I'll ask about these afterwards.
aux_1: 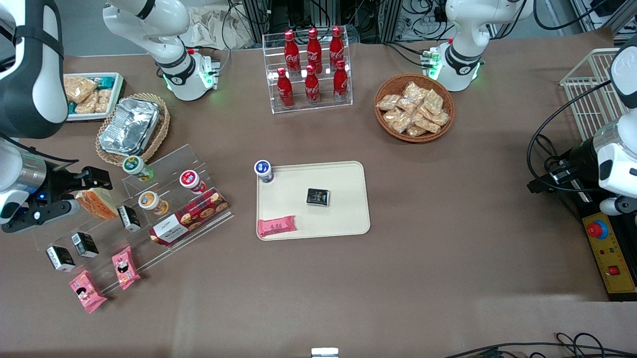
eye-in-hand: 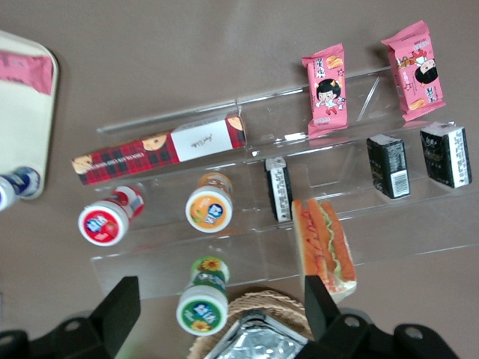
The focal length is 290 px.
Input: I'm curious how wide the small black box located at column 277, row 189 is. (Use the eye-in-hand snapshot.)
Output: 2.8 centimeters.
